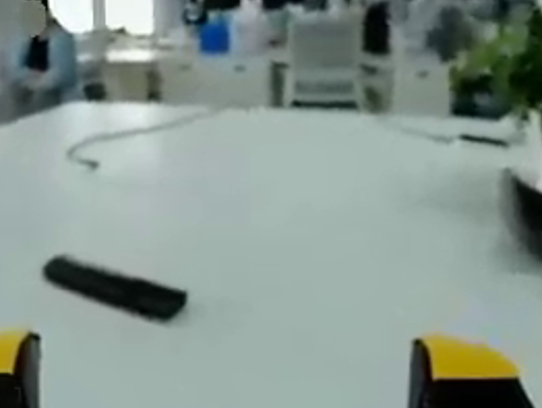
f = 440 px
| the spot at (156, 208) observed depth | 56.4cm. |
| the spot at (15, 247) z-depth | 43.9cm. |
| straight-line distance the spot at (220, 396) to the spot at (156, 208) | 33.3cm. |
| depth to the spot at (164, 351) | 31.8cm. |
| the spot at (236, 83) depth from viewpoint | 273.8cm. |
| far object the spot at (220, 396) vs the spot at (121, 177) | The spot at (121, 177). |
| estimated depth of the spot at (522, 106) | 46.8cm. |
